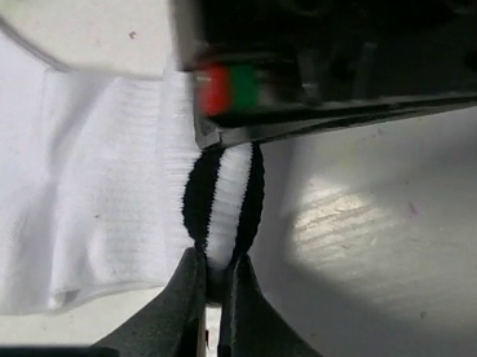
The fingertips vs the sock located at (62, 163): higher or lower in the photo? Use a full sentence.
The fingertips are lower in the photo.

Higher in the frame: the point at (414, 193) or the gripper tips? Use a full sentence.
The point at (414, 193) is higher in the frame.

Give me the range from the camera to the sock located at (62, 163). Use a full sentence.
From the viewpoint of this photo, the sock located at (62, 163) is 7.6 inches away.

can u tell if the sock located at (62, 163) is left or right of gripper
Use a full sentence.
The lateral correction needed for the sock located at (62, 163) is to the left.

